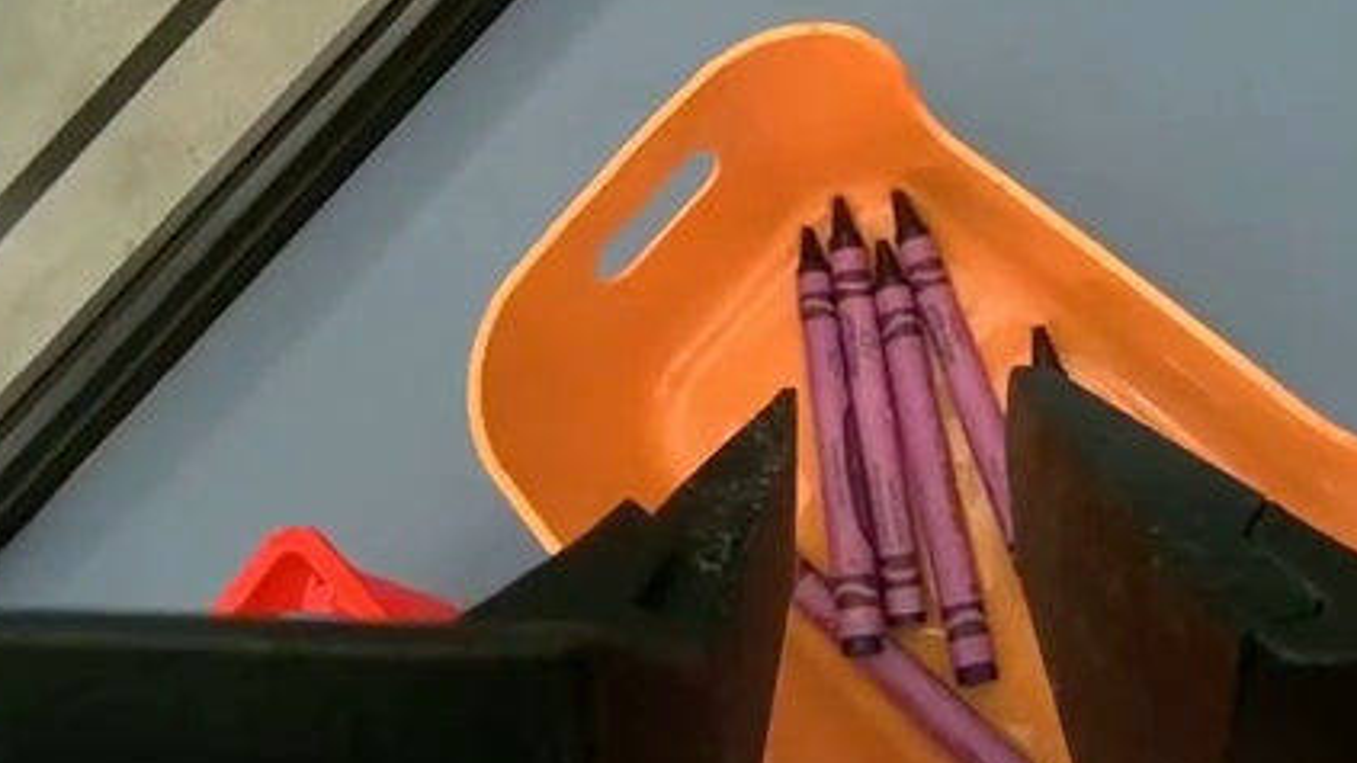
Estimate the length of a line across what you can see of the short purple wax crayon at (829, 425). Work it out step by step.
Actual size ≈ 8.6 cm
Edges: (802, 246), (864, 651)
Apparent size = √((864 − 802)² + (651 − 246)²) = 410 px
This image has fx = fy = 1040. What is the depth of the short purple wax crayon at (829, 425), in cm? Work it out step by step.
Distance from the camera = focal length × actual size / apparent size = 1040 × 8.6 / 410 = 21.8 cm
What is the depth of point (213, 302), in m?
0.28
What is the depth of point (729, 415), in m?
0.23
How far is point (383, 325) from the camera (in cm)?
27.3
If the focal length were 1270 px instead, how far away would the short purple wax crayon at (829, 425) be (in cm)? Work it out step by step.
Distance from the camera = focal length × actual size / apparent size = 1270 × 8.6 / 410 = 26.6 cm
